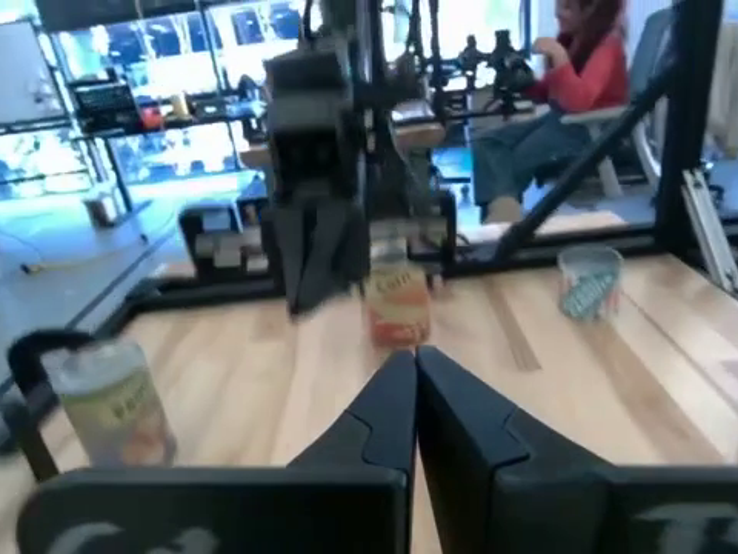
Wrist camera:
Does the surface at (708, 253) lie farther from the camera than the surface at (548, 402)?
1: No
2: Yes
Answer: 2: Yes
Does the surface at (263, 450) lie farther from the camera than the surface at (85, 111)?
1: No
2: Yes
Answer: 1: No
Does the surface at (400, 357) lie farther from the camera than the surface at (34, 37)?
1: No
2: Yes
Answer: 1: No
Report the depth value at the surface at (209, 123).
1: 139.1 inches
2: 70.5 inches
Answer: 1: 139.1 inches
How much is the distance from the surface at (85, 111) to the surface at (34, 37)?
1: 52.9 inches
2: 34.5 inches
3: 22.5 inches
4: 14.7 inches
Answer: 3: 22.5 inches
Judging from the image, how far is the surface at (708, 253) from the surface at (400, 357)?
1: 24.5 inches
2: 14.6 inches
Answer: 1: 24.5 inches
